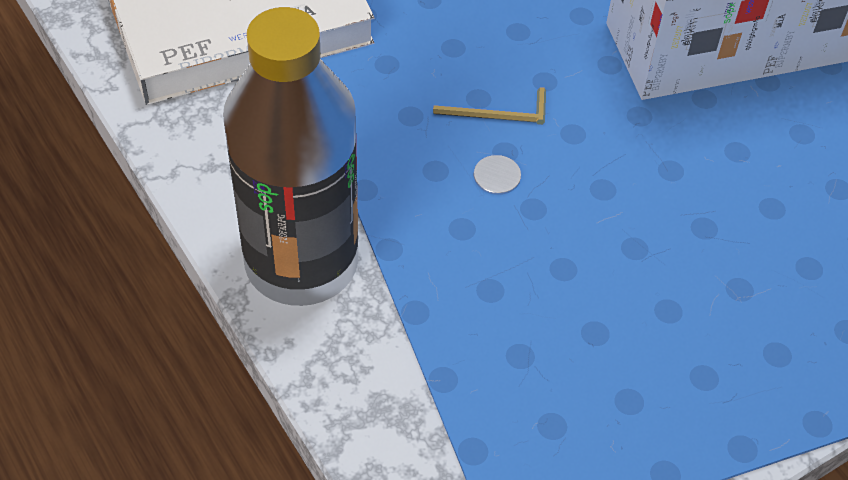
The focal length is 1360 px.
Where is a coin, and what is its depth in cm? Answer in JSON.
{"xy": [497, 174], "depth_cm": 72.0}
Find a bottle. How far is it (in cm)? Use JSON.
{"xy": [293, 163], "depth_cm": 58.2}
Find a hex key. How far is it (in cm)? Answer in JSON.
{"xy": [499, 114], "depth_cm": 74.1}
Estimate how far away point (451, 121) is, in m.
0.743
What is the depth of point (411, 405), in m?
0.646
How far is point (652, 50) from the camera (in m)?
0.723
